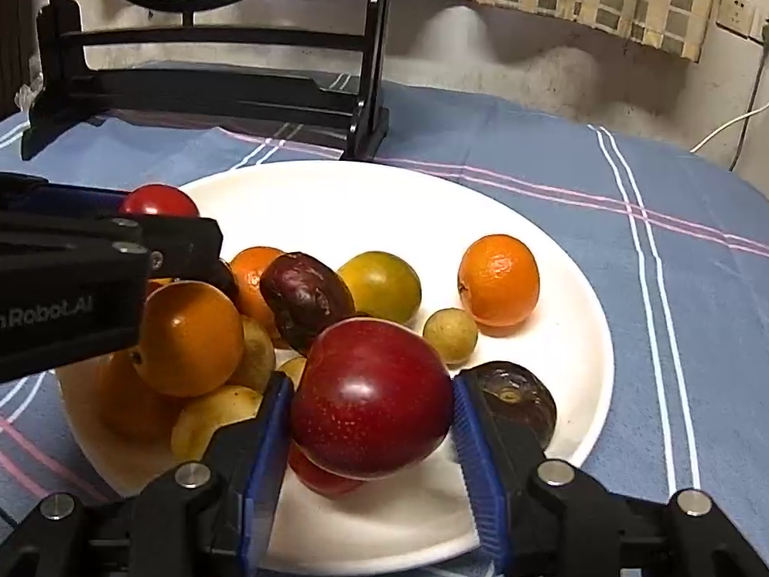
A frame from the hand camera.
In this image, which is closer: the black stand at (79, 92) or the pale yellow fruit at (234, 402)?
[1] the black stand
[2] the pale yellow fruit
2
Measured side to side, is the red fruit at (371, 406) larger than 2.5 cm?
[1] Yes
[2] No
1
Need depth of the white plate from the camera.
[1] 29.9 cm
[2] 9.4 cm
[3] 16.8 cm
1
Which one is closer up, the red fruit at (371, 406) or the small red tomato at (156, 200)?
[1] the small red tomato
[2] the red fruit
2
